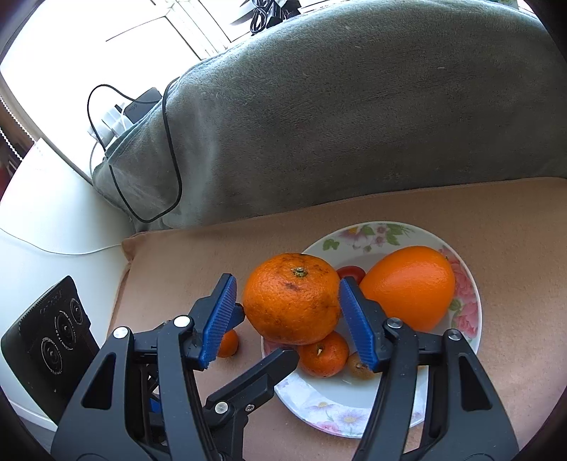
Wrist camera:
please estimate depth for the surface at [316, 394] around 13.2 centimetres
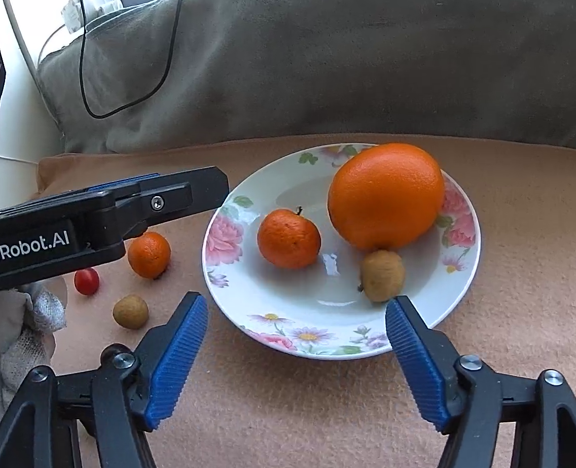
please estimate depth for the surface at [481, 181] around 22.0 centimetres
